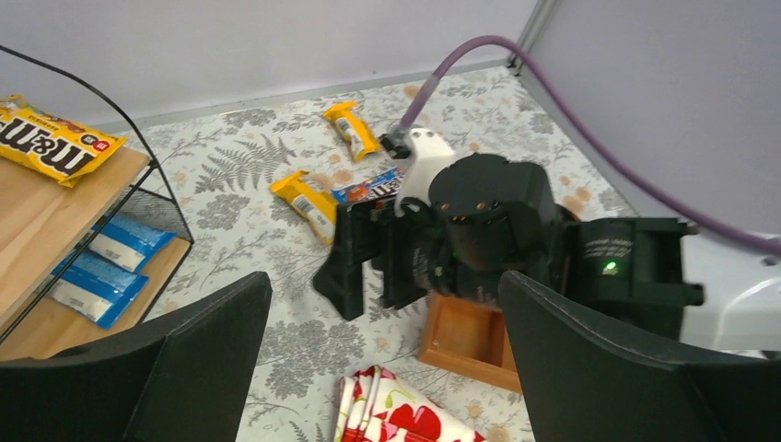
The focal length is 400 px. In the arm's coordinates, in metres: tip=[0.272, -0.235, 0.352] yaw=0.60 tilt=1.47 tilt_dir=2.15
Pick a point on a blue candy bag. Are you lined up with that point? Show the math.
Blue candy bag: pixel (96, 287)
Going straight down, the gripper lands at: (327, 414)
Gap right in the image ≈ -0.260 m
Gap up in the image ≈ 0.111 m
Image right, in the arm's axes = (cos(yaw), sin(yaw)) = (cos(0.60), sin(0.60)) = (0.825, 0.565)
Image up, in the arm's axes = (-sin(yaw), cos(yaw)) = (-0.565, 0.825)
Move = gap right · image right + gap up · image up = -0.260 · (0.825, 0.565) + 0.111 · (-0.565, 0.825) = (-0.277, -0.055) m
Target = tip + move = (0.272, -0.235) + (-0.277, -0.055) = (-0.005, -0.290) m
Distance to move = √((-0.277)² + (-0.055)²) = 0.282 m
Lined up (within 0.02 m)? 0.282 ≥ 0.02, so no
